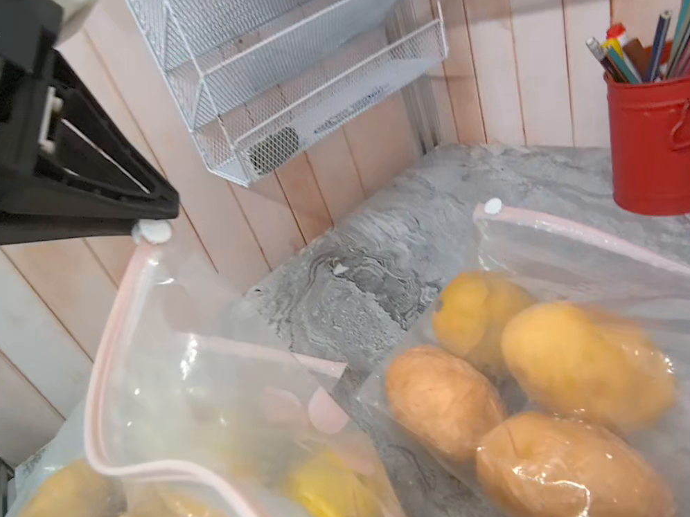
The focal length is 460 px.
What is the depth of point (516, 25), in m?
0.594
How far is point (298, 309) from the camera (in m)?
0.536
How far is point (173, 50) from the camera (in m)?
0.497
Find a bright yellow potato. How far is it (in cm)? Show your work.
Pixel: (587, 365)
Endpoints: (573, 415), (605, 313)
Size in pixels = √((605 − 573)² + (415 − 313)²) = 107 px
Actual size ≈ 5.7 cm
Depth = focal length × actual size ÷ size in pixels = 460 × 5.7 ÷ 107 = 24.5 cm
